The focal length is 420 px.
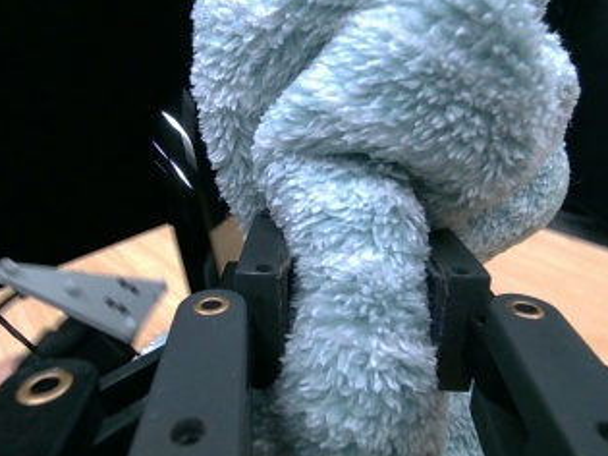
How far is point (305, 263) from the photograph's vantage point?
0.081m

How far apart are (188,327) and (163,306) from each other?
390mm

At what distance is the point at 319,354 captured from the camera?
0.075 m

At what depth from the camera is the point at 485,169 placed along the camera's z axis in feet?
0.266

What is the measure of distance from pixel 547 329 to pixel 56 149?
127.5 centimetres

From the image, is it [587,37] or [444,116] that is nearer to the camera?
[444,116]

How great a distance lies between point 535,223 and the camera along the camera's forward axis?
11.2 centimetres

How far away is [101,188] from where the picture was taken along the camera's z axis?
1.224 m

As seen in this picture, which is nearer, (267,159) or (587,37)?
(267,159)

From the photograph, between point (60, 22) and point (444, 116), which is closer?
point (444, 116)

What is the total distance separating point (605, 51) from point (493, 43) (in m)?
1.817

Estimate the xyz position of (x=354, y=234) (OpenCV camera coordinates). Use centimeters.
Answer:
(0.9, 0.1, 7.8)

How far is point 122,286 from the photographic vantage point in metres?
0.238

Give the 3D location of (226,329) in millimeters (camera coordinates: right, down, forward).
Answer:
(-12, 16, 66)

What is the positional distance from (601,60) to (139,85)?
155.3 centimetres

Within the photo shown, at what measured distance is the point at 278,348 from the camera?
0.256 ft

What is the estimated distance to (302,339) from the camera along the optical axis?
77mm

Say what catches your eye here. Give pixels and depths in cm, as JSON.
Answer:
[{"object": "cloth", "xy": [385, 142], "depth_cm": 7.7}]
